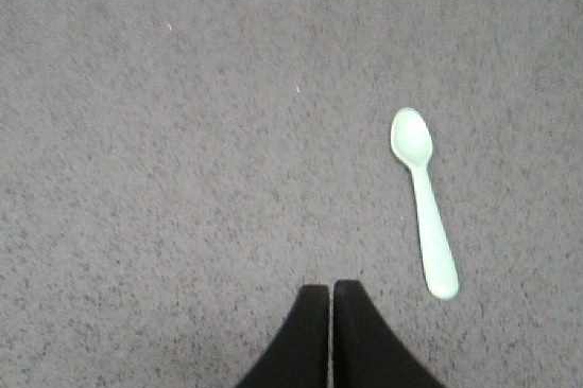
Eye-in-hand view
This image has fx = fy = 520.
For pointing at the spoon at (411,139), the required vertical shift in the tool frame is down.
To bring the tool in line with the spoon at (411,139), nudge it right.
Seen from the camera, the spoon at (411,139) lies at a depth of 0.41 metres.
